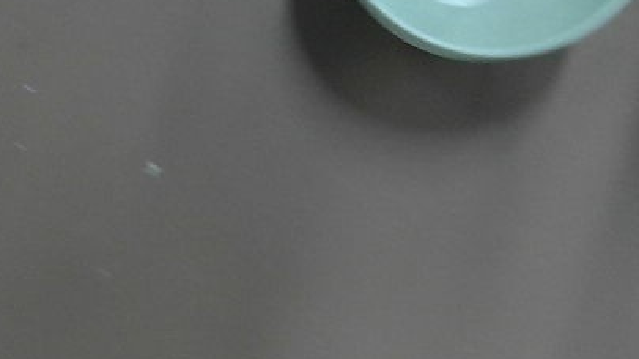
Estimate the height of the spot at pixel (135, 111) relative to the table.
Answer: Approximately 0.000 meters
